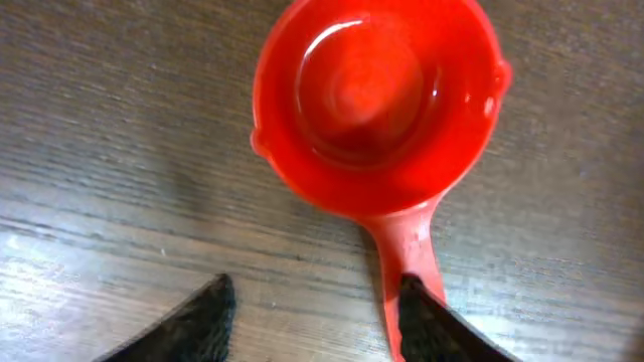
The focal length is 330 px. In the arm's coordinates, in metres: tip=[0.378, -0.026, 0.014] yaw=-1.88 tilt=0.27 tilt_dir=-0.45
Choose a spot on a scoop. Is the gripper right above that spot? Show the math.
Scoop: at (383, 75)
Where the gripper would land: (317, 262)
Gap right in the picture ≈ 0.019 m
Gap up in the picture ≈ 0.065 m
Picture right, in the arm's axes = (cos(yaw), sin(yaw)) = (cos(-1.88), sin(-1.88)) = (-0.304, -0.953)
Picture up, in the arm's axes = (-sin(yaw), cos(yaw)) = (0.953, -0.304)
Move = gap right × picture right + gap up × picture up = 0.019 × (-0.304, -0.953) + 0.065 × (0.953, -0.304) = (0.056, -0.038) m
New position = tip + move = (0.378, -0.026) + (0.056, -0.038) = (0.434, -0.064) m
Distance to move = √(0.056² + (-0.038)²) = 0.068 m
Lined up (within 0.02 m)? 0.068 ≥ 0.02, so no
